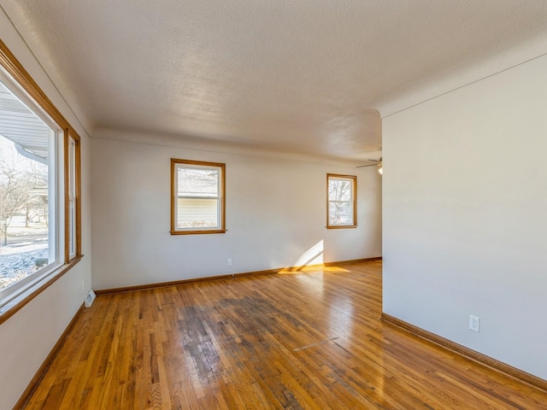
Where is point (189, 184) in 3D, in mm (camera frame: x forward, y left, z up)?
(4699, 1535, 382)

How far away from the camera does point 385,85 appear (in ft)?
8.47

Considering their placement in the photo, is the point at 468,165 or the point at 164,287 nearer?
the point at 468,165

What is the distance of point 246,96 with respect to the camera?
2.83 m

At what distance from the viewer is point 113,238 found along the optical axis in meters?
4.07

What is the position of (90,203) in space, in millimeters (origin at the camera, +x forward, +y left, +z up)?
(3881, 2761, 19)

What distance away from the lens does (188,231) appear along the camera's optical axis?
459cm

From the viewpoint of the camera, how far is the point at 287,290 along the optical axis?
13.8ft

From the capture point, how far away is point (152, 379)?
196 centimetres

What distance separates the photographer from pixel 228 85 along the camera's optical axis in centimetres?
259

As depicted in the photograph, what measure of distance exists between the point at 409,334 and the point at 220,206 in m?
3.57

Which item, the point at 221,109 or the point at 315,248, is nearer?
the point at 221,109

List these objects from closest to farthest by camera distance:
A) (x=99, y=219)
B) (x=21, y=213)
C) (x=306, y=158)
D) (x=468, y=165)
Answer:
1. (x=21, y=213)
2. (x=468, y=165)
3. (x=99, y=219)
4. (x=306, y=158)

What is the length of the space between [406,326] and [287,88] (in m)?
2.85

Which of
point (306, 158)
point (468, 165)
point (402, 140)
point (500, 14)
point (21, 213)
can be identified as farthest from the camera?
point (306, 158)

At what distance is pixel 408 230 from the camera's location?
112 inches

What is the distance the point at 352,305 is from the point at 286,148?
3084mm

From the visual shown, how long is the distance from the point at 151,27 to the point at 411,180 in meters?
2.74

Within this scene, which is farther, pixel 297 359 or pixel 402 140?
pixel 402 140

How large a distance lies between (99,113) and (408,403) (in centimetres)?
432

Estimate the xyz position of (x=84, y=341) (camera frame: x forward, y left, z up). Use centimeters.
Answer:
(254, 187, -135)

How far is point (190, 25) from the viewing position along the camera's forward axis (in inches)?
67.7

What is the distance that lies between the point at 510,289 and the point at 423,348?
0.92 m
